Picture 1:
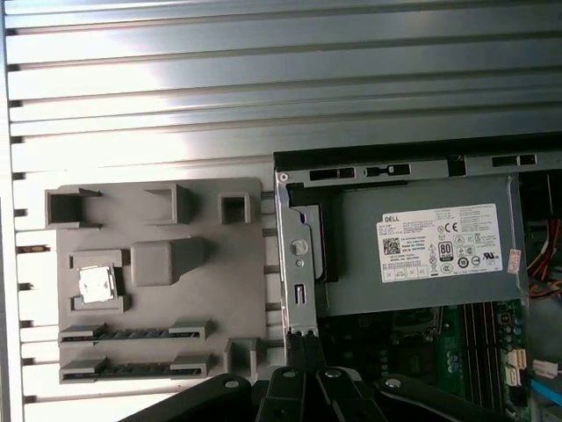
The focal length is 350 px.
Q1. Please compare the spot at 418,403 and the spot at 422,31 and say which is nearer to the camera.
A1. The spot at 418,403, I think.

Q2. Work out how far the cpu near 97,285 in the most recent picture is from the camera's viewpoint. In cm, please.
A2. 35.2 cm.

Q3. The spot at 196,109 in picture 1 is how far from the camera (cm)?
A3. The camera is 37.9 cm from the spot at 196,109 in picture 1.

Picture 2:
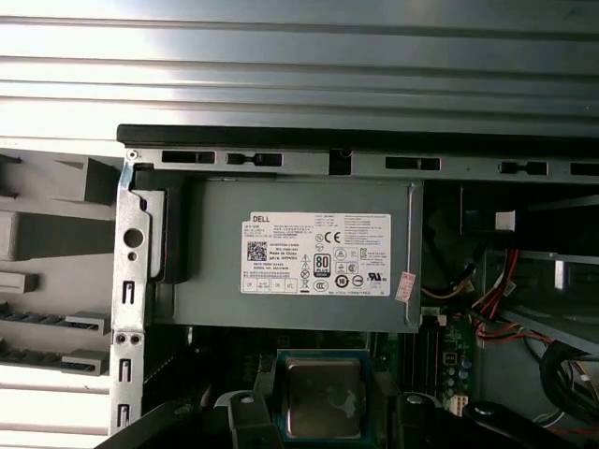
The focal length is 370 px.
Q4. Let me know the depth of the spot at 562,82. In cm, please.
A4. I'd estimate 34.8 cm.

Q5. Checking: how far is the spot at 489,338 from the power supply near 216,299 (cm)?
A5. approx 24.7 cm

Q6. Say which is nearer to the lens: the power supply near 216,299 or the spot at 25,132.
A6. It's the power supply near 216,299.

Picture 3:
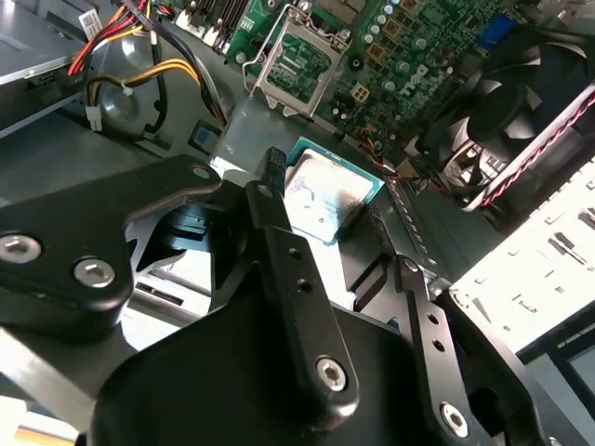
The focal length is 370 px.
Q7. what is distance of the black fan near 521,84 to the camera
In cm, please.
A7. It's about 19.3 cm away.

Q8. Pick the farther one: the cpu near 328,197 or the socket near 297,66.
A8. Looks like the socket.

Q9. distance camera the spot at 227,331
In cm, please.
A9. That's 6.9 cm.

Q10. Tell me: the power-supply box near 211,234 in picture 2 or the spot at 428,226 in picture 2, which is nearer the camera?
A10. Looks like the power-supply box near 211,234 in picture 2.

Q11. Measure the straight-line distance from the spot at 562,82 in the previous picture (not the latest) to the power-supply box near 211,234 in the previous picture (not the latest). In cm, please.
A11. Best guess: 36.4 cm.

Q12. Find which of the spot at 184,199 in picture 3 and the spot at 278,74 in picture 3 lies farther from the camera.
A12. the spot at 278,74 in picture 3

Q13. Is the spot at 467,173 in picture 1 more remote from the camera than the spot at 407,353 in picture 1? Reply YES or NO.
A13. NO

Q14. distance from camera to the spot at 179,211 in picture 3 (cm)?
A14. About 10.2 cm from the camera.

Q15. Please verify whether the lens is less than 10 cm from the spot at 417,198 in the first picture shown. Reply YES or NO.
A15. NO

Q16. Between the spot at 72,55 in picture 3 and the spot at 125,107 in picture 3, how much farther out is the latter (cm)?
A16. Looks like 5.6 cm.

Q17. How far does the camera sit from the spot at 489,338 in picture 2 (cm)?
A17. The spot at 489,338 in picture 2 sits about 31.6 cm away.

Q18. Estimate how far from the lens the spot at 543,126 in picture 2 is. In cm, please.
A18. Somewhere near 34.8 cm.

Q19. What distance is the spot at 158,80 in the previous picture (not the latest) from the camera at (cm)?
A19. The spot at 158,80 in the previous picture (not the latest) sits about 35.8 cm away.

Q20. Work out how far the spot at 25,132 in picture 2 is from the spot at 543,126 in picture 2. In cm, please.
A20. They're about 50.3 cm apart.

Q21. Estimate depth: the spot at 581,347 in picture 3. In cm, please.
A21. About 131.9 cm.

